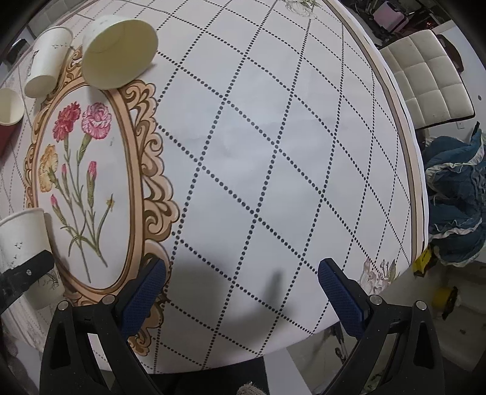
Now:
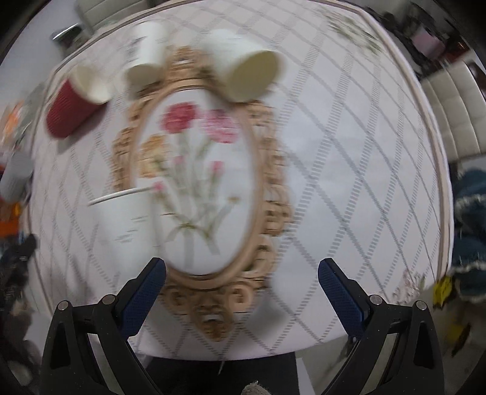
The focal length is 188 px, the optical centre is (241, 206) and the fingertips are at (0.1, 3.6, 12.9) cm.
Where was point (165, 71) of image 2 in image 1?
[63, 75]
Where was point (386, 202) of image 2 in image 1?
[326, 177]
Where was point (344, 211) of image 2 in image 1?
[257, 197]
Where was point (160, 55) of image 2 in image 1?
[58, 60]
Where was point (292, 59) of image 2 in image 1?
[191, 25]
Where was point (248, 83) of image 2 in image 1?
[116, 65]
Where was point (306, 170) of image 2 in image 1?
[196, 150]
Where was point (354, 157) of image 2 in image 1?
[270, 123]
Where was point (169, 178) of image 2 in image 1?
[59, 189]
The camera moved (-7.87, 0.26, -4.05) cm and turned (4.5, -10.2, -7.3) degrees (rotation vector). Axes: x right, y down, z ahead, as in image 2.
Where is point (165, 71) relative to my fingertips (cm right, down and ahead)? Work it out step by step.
Match in image 1: (63, 75)
Lens distortion: too large to triangulate
Estimated depth ≈ 19.0 cm
Right of the camera ≈ -10.3 cm
Down from the camera ≈ -18.2 cm
From the fingertips = (right, down, depth) − fingertips = (-10.3, -18.2, 19.0) − (0.1, 3.6, 12.9) = (-10.4, -21.8, 6.1) cm
Would the fingertips close on that exact spot? no
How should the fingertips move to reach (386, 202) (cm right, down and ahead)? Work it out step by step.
Match in image 1: (326, 177)
Lens distortion: too large to triangulate
Estimated depth ≈ 19.2 cm
Right of the camera ≈ 19.1 cm
Down from the camera ≈ -0.5 cm
From the fingertips = (right, down, depth) − fingertips = (19.1, -0.5, 19.2) − (0.1, 3.6, 12.9) = (19.0, -4.1, 6.3) cm
Would the fingertips close on that exact spot? no
